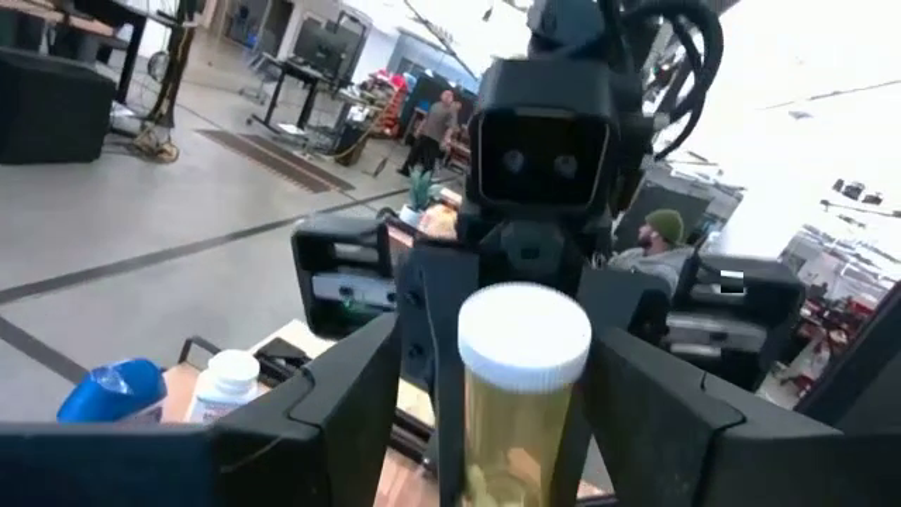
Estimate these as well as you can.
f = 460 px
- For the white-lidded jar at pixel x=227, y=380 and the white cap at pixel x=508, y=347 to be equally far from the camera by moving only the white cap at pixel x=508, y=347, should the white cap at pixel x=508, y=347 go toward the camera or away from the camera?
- Away from the camera.
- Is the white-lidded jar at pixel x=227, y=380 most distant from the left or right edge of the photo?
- Right.
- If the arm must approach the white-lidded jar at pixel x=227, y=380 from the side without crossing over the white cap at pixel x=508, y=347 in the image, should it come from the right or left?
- Left.
